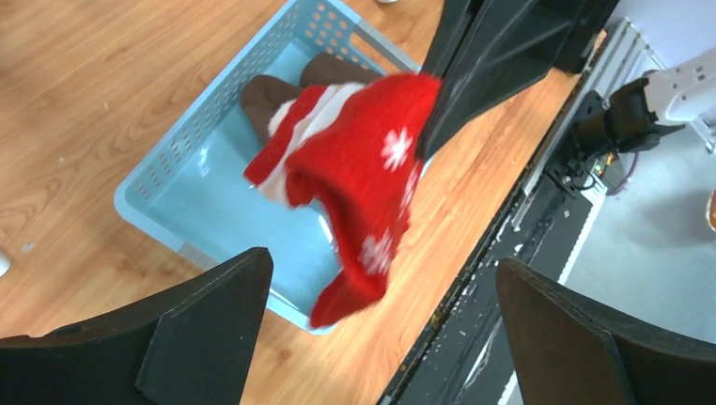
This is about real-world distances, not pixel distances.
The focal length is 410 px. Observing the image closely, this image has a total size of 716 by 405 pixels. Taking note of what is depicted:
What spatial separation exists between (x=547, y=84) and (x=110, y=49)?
593 millimetres

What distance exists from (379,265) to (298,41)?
423 mm

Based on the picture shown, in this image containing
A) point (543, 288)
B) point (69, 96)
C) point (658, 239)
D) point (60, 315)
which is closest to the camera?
point (543, 288)

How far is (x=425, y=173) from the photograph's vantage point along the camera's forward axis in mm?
521

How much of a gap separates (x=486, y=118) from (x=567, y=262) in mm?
239

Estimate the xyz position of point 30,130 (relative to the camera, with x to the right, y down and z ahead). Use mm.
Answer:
(-298, -66, 384)

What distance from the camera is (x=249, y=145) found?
446 mm

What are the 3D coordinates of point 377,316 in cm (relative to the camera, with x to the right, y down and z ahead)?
(2.2, 13.0, 46.0)

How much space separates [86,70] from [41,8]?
0.070m

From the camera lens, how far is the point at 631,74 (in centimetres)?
72.0

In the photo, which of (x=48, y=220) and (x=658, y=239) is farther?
(x=658, y=239)

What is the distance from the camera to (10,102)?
1.256 feet

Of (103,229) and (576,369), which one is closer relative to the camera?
(576,369)

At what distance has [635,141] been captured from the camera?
52.2 cm

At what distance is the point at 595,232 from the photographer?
0.603 meters

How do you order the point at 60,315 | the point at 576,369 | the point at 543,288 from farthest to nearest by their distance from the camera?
the point at 60,315, the point at 543,288, the point at 576,369

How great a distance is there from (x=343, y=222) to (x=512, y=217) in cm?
48.1

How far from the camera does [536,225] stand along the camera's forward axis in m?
0.566

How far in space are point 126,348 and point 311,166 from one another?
0.239ft

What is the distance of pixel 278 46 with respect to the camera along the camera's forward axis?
456 mm

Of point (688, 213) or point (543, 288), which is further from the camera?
point (688, 213)

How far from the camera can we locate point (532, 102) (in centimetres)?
61.4

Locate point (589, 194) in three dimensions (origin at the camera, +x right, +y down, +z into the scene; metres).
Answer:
(0.363, -0.013, 0.614)
